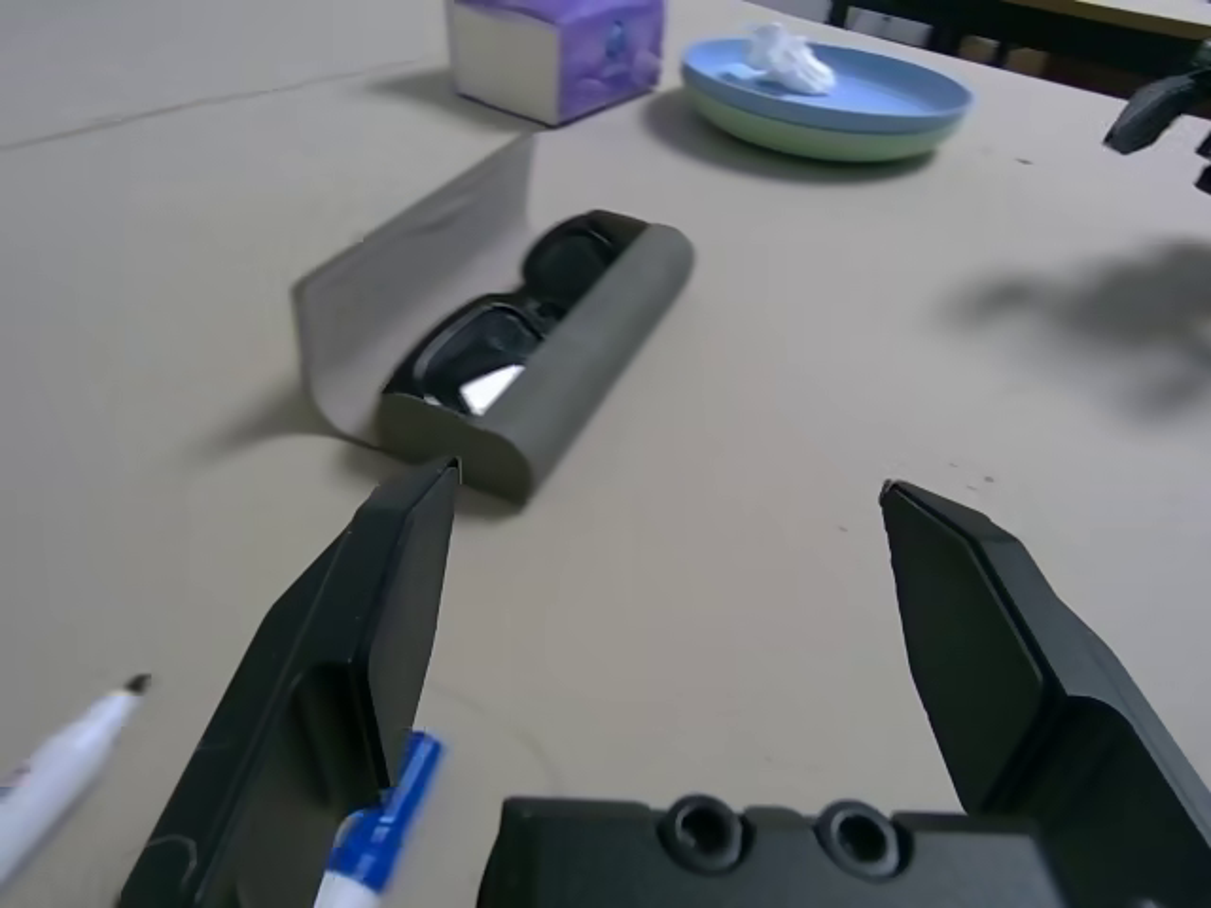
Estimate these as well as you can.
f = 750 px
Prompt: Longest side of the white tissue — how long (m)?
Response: 0.071

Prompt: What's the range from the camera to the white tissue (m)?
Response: 0.546

